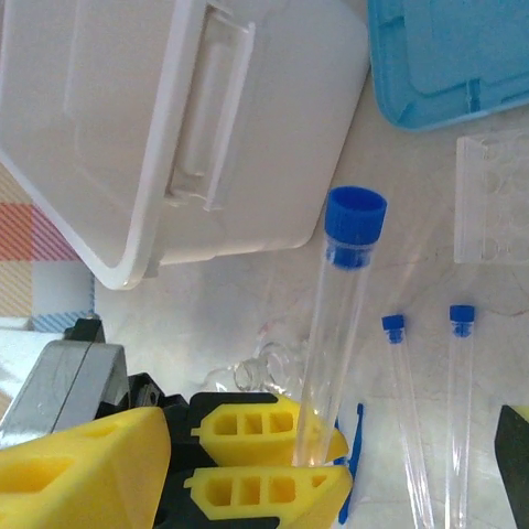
[request] Which has less clearance from the photo's bottom edge, the blue lid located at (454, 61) or the blue cap located at (392, 324)?
[reply] the blue cap
[request] In a top-to-bottom list of what's in the photo, would the blue lid be placed ahead of the blue cap located at (392, 324)?
[reply] yes
[request] Would a leftward sideways sweep of the gripper, in the camera's view, be the direction that could clip the blue cap located at (392, 324)?
[reply] no
